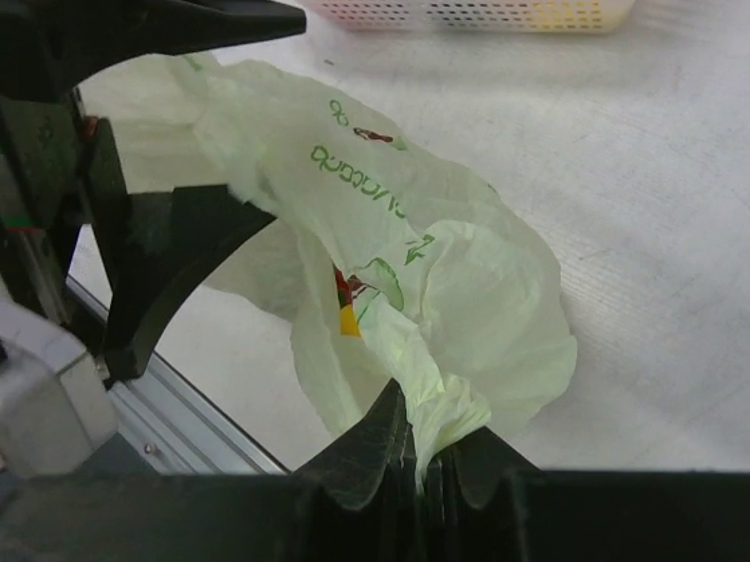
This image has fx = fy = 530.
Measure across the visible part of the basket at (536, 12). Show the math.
Actual size ≈ 27.6 cm
Edges: (315, 13), (628, 13)
Size in the image = 628 − 315 = 313 px
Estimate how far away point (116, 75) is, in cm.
24.9
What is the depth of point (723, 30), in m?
0.407
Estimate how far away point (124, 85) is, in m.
0.253
